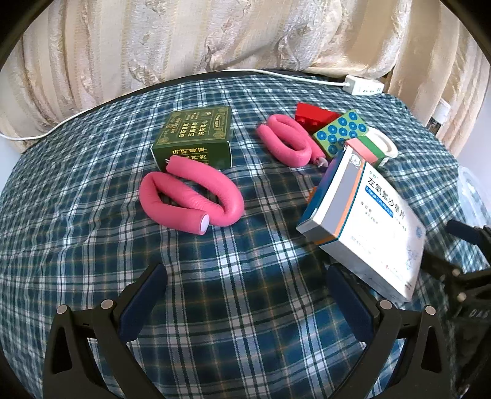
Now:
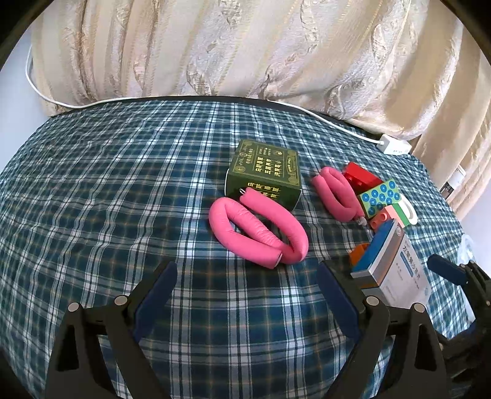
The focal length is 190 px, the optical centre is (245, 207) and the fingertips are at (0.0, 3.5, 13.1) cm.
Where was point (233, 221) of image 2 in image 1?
[163, 193]
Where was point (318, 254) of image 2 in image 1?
[266, 209]
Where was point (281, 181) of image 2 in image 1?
[205, 139]
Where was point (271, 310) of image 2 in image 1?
[207, 284]
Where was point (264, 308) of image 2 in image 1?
[198, 283]
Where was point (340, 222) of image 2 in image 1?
[295, 169]
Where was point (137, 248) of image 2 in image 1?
[88, 242]
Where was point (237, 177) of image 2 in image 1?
[161, 149]
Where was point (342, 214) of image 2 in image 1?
[293, 159]
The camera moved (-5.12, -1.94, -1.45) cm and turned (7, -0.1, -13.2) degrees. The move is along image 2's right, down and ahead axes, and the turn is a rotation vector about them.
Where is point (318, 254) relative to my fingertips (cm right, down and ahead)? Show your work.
In image 1: (266, 209)
Lens distortion: too large to triangulate
Depth ≈ 15.3 cm
Right of the camera ≈ 6.4 cm
Down from the camera ≈ 4.1 cm
From the fingertips = (right, down, depth) - fingertips = (6.4, 4.1, 15.3) - (0.0, 3.5, 13.1) = (6.4, 0.6, 2.2) cm
Between the fingers? no
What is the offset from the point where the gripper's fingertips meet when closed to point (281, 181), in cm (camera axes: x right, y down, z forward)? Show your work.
In image 1: (205, 139)
Lens distortion: small
Corrected for the turn = (205, 139) rotated by (-7, 0.1, 13.2) degrees = (220, 157)
Parallax in x = 220 - 281 = -61 px
Pixels from centre = 220 - 245 = -25 px
Depth = (focal length × move right - pixels from centre × move ahead) / parallax = (190 × (-5.12) - (-25) × (-1.45)) / (-61) = (-972.8 - 36.25) / (-61) = -1009.05 / (-61) = 16.5 cm
Right of the camera = (x - centre x) × depth / focal length = (281 - 245) × 16.5 / 190 = 3.1 cm
Down from the camera = (y - centre y) × depth / focal length = (181 - 207) × 16.5 / 190 = -2.3 cm
From the fingertips = (right, down, depth) - fingertips = (3.1, -2.3, 16.5) - (0.0, 3.5, 13.1) = (3.1, -5.8, 3.4) cm
Between the fingers? no
